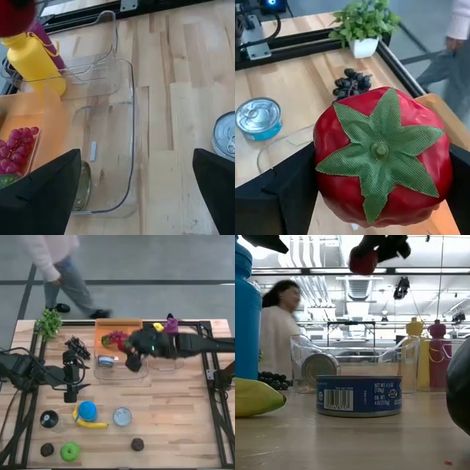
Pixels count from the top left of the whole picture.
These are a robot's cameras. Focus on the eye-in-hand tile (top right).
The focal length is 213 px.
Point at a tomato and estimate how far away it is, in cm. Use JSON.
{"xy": [379, 162], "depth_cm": 7.7}
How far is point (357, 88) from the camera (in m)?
0.484
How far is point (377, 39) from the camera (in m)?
0.539
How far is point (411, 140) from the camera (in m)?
0.079
